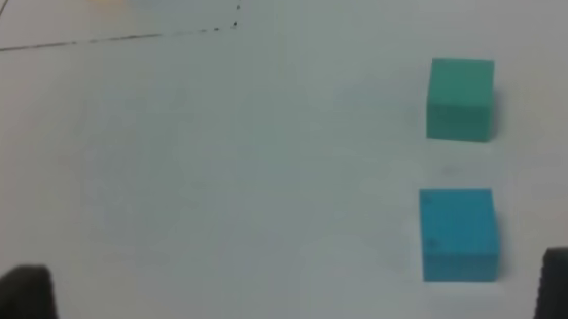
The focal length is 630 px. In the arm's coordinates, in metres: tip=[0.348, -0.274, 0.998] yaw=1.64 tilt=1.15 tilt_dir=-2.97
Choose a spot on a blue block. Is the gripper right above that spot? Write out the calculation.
Blue block: pixel (460, 242)
Going straight down, the gripper lands: below the image
Gap right in the image ≈ 0.063 m
Gap up in the image ≈ 0.120 m
Image right, in the arm's axes = (cos(yaw), sin(yaw)) = (cos(1.64), sin(1.64)) = (-0.069, 0.998)
Image up, in the arm's axes = (-sin(yaw), cos(yaw)) = (-0.998, -0.069)
Move = gap right × image right + gap up × image up = 0.063 × (-0.069, 0.998) + 0.120 × (-0.998, -0.069) = (-0.124, 0.055) m
New position = tip + move = (0.348, -0.274) + (-0.124, 0.055) = (0.224, -0.219) m
Length of the move = √((-0.124)² + 0.055²) = 0.136 m
Lined up (within 0.02 m)? 0.136 ≥ 0.02, so no
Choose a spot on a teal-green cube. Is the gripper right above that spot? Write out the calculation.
Teal-green cube: pixel (460, 92)
Going straight down, the gripper lands: below the image
Gap right in the image ≈ 0.084 m
Gap up in the image ≈ 0.217 m
Image right, in the arm's axes = (cos(yaw), sin(yaw)) = (cos(1.64), sin(1.64)) = (-0.069, 0.998)
Image up, in the arm's axes = (-sin(yaw), cos(yaw)) = (-0.998, -0.069)
Move = gap right × image right + gap up × image up = 0.084 × (-0.069, 0.998) + 0.217 × (-0.998, -0.069) = (-0.222, 0.069) m
New position = tip + move = (0.348, -0.274) + (-0.222, 0.069) = (0.126, -0.205) m
Length of the move = √((-0.222)² + 0.069²) = 0.232 m
Lined up (within 0.02 m)? 0.232 ≥ 0.02, so no
